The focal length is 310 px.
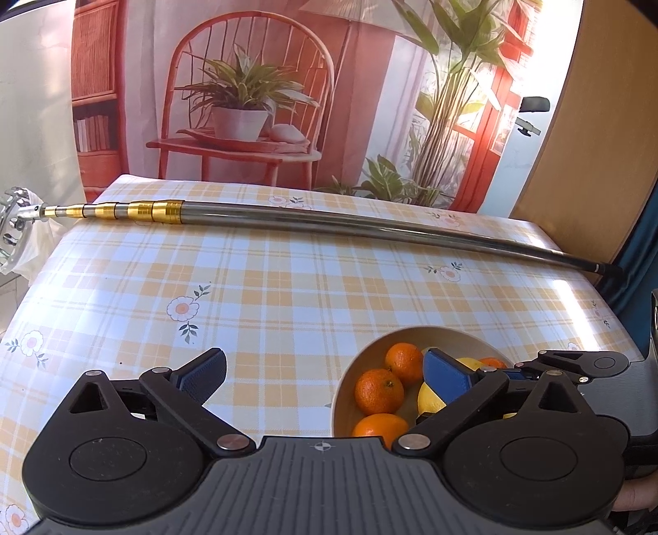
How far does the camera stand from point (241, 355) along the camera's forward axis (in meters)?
0.24

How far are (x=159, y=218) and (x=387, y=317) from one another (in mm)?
298

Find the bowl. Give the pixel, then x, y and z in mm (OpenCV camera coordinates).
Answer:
[344,397], at (15, 83, 204)

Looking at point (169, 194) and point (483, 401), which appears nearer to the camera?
point (483, 401)

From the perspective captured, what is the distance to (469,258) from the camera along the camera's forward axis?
0.42m

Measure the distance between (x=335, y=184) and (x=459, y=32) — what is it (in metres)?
0.54

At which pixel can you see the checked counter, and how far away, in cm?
(288, 288), 31.3 cm

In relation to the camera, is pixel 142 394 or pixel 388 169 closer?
pixel 142 394

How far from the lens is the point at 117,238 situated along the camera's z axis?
31.9 cm

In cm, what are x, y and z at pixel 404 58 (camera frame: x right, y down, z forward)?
(19.1, -51.3, 56.6)

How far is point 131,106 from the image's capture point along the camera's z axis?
583mm

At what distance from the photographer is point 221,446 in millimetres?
57

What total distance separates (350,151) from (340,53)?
260 millimetres

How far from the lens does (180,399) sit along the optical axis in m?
0.08

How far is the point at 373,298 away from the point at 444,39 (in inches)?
26.16

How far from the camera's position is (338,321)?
292 millimetres

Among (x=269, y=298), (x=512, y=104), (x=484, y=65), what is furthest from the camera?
(x=512, y=104)

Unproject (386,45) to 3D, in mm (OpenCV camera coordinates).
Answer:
(146, -532, 547)

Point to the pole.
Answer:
[370,224]

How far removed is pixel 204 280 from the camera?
0.30 meters
